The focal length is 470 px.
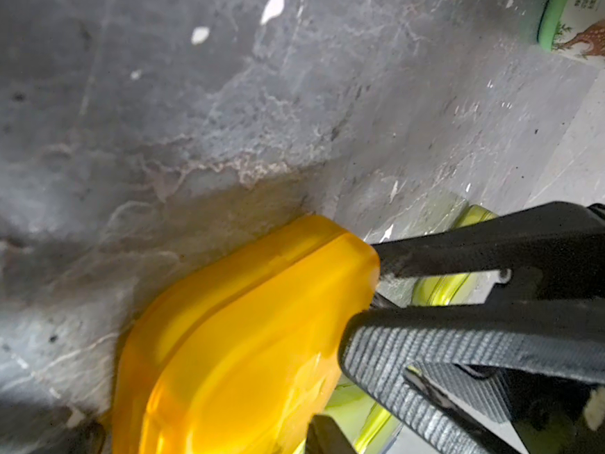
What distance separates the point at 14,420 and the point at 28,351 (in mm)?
14

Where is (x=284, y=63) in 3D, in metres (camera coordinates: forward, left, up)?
(0.083, 0.004, 0.028)

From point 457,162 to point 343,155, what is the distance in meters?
0.12

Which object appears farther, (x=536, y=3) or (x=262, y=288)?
(x=536, y=3)

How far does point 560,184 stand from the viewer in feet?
2.18

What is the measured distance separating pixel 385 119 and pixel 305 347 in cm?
6.4

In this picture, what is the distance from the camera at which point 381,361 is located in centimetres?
12.1

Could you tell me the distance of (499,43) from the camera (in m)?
0.19

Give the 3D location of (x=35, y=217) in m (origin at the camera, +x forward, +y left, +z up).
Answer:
(0.054, 0.034, 0.001)

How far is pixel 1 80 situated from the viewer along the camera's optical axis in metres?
0.04

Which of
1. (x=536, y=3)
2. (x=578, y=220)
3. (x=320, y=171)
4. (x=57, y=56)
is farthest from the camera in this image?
(x=536, y=3)

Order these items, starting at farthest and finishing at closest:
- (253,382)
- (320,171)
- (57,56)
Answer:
(320,171)
(253,382)
(57,56)

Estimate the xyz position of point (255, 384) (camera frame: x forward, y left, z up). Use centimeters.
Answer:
(9.1, 1.0, -2.8)

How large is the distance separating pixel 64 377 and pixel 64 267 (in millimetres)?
22

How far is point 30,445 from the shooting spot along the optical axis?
7.5cm

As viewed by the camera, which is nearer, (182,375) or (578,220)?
(182,375)

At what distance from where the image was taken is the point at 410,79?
135 mm

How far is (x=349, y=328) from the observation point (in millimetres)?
119

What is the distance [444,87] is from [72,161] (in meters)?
0.14

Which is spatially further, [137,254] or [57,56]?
[137,254]

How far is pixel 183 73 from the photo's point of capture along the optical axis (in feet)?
0.21

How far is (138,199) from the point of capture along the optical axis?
6.8 centimetres

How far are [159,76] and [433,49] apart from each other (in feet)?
0.33
